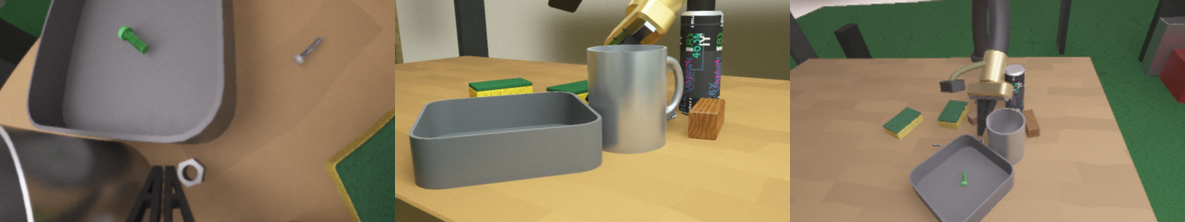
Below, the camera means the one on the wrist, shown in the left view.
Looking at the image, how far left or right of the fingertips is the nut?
Roughly 11 mm to the right.
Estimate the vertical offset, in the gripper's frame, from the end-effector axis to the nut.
Jog 25 mm down.
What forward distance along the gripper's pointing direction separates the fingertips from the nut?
I'd say 16 mm.
